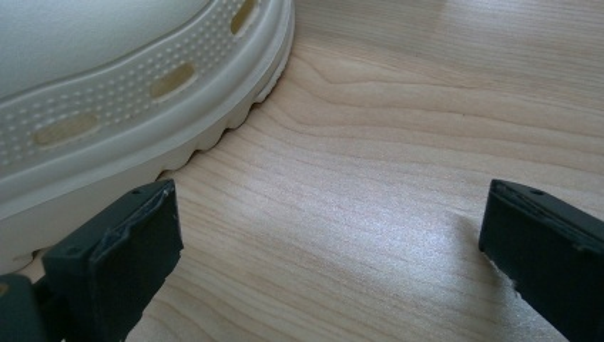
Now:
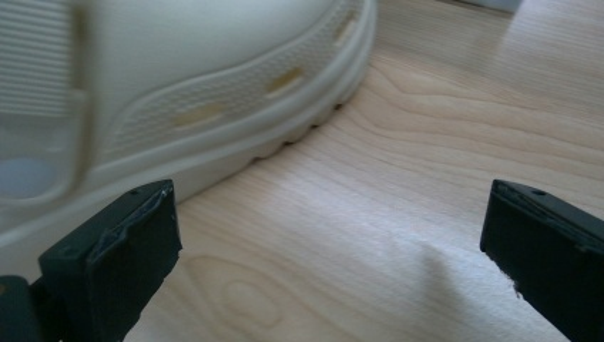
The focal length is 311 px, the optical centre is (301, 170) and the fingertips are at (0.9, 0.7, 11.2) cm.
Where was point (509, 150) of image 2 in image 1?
[444, 137]
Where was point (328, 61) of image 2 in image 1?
[229, 55]
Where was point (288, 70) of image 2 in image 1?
[174, 69]
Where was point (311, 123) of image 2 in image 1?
[223, 126]
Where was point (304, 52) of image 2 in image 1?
[190, 46]
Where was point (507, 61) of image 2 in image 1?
[444, 38]
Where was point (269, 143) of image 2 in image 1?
[174, 153]
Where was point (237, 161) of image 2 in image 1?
[142, 175]
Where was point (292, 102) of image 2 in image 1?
[190, 105]
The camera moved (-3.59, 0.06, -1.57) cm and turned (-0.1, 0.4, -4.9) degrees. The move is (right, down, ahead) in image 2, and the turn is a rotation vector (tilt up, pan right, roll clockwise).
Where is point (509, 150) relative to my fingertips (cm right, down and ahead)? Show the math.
Same point in image 1: (444, 137)
Lens distortion: small
Corrected for the turn = (444, 137) rotated by (0.1, -0.4, 4.9) degrees = (444, 149)
Disparity in x = 444 - 509 = -65 px
Pixels from centre = 444 - 301 = 143 px
Depth = (focal length * move right - pixels from centre * move ahead) / disparity = (311 * (-3.59) - 143 * (-1.57)) / (-65) = (-1116.49 - (-224.51)) / (-65) = -891.98 / (-65) = 13.7 cm
Right of the camera = (x - centre x) * depth / focal length = (509 - 301) * 13.7 / 311 = 9.2 cm
Down from the camera = (y - centre y) * depth / focal length = (150 - 170) * 13.7 / 311 = -0.9 cm
Offset = (right, down, depth) - fingertips = (9.2, -0.9, 13.7) - (0.9, 0.7, 11.2) = (8.3, -1.6, 2.5) cm
Between the fingers? no
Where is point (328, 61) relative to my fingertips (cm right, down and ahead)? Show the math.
Same point in image 1: (229, 55)
Lens distortion: small
Corrected for the turn = (229, 55) rotated by (0.1, -0.4, 4.9) degrees = (237, 48)
Disparity in x = 237 - 328 = -91 px
Pixels from centre = 237 - 301 = -64 px
Depth = (focal length * move right - pixels from centre * move ahead) / disparity = (311 * (-3.59) - (-64) * (-1.57)) / (-91) = (-1116.49 - 100.48) / (-91) = -1216.97 / (-91) = 13.4 cm
Right of the camera = (x - centre x) * depth / focal length = (328 - 301) * 13.4 / 311 = 1.2 cm
Down from the camera = (y - centre y) * depth / focal length = (61 - 170) * 13.4 / 311 = -4.7 cm
Offset = (right, down, depth) - fingertips = (1.2, -4.7, 13.4) - (0.9, 0.7, 11.2) = (0.3, -5.4, 2.2) cm
Between the fingers? no
